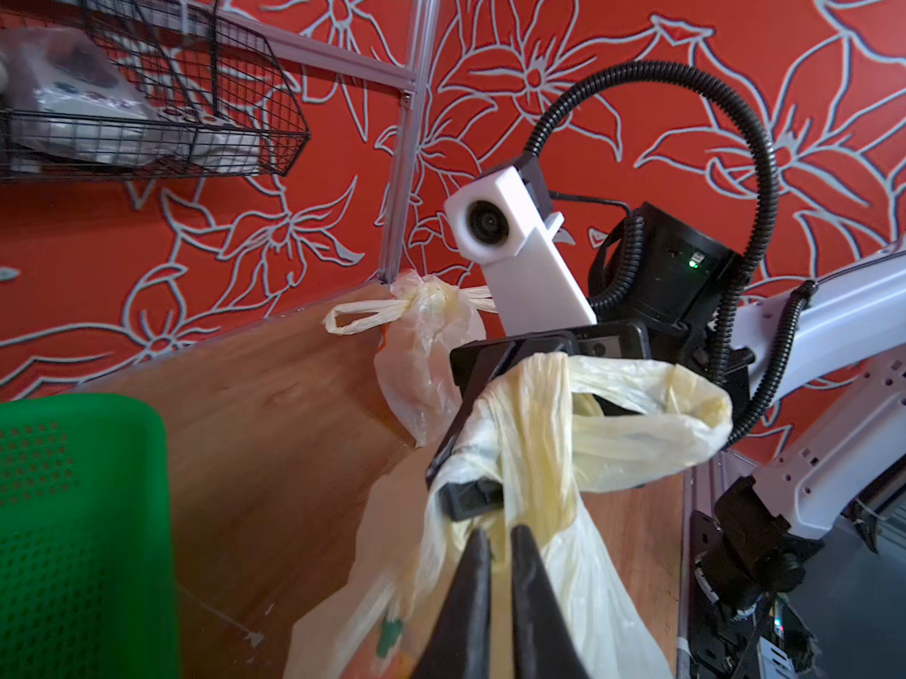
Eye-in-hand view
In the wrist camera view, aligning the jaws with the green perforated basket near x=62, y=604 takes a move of 30.3 cm to the left and 19.3 cm down.
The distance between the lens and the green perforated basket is 26.6 cm.
